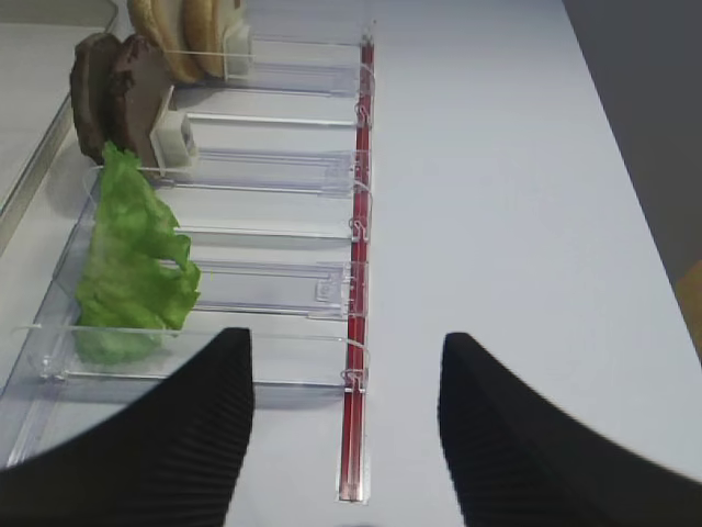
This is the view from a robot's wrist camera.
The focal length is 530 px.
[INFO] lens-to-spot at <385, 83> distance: 46.3 cm
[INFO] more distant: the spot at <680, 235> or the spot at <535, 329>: The spot at <680, 235>
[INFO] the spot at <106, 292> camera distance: 29.6 cm
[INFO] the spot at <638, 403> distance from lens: 30.2 cm
